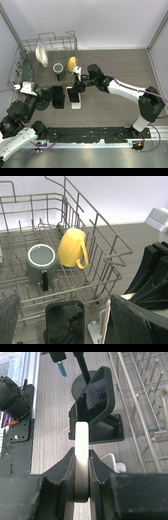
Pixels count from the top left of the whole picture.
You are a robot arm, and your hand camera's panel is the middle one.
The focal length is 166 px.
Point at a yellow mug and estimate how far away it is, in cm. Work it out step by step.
Location: (72, 247)
Edges: (69, 228), (74, 266)
Size in pixels = sqrt((74 - 69)**2 + (266 - 228)**2) = 38 px
Physical size ~ 11.9 cm
Distance = focal length * physical size / size in pixels = 166 * 11.9 / 38 = 52.0 cm
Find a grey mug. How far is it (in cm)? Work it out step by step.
Location: (41, 262)
Edges: (26, 267), (56, 267)
Size in pixels = 56 - 26 = 30 px
Physical size ~ 8.0 cm
Distance = focal length * physical size / size in pixels = 166 * 8.0 / 30 = 44.3 cm
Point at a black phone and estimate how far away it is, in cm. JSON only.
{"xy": [65, 336], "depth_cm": 31.8}
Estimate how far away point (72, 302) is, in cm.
31.2
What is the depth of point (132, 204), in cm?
78.9
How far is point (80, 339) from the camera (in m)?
0.329
